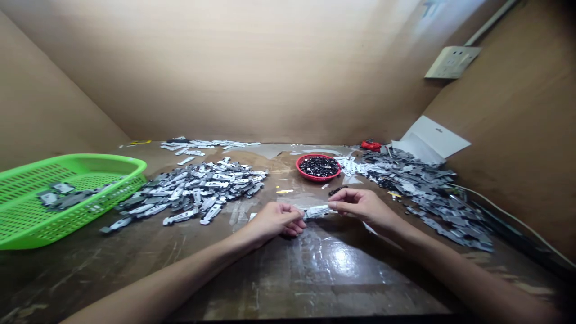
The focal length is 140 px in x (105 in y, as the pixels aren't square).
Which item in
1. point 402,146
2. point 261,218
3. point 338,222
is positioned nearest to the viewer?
point 261,218

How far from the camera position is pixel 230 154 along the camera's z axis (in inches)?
21.78

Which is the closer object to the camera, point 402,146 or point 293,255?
point 293,255

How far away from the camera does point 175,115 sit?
54.9 centimetres

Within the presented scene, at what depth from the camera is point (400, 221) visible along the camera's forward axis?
0.228 metres

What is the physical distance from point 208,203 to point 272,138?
40.9 cm

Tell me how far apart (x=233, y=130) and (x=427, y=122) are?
0.745m

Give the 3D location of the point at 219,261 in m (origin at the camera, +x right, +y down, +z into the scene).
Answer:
(-0.101, 0.187, 0.198)

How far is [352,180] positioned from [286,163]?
235 millimetres

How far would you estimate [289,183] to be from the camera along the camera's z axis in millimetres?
425

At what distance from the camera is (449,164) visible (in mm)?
448

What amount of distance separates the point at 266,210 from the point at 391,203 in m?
0.336

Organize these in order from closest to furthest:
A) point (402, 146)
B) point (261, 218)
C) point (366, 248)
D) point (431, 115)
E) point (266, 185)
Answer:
point (261, 218)
point (366, 248)
point (266, 185)
point (431, 115)
point (402, 146)

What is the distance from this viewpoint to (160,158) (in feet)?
1.675

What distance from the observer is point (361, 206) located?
0.250 m

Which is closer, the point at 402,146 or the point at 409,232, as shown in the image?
the point at 409,232

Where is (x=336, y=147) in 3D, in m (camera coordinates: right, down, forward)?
(0.205, -0.079, 0.644)

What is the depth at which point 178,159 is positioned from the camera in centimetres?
51.1

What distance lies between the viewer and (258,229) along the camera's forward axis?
0.740 ft

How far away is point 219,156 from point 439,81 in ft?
2.697

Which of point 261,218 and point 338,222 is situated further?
point 338,222

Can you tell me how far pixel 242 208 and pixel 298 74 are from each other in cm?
52.1

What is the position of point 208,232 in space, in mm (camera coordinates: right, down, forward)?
(-170, 195, 290)
